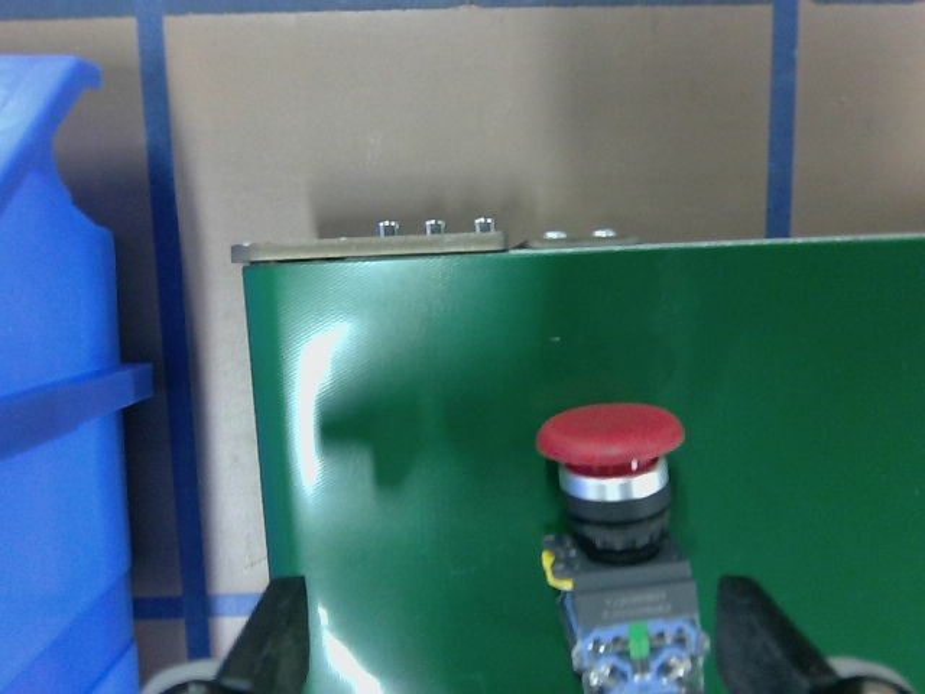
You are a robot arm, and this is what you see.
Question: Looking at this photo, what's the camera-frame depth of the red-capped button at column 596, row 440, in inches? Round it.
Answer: About 8 in.

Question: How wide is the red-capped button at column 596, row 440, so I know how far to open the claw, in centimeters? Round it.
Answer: About 2 cm.

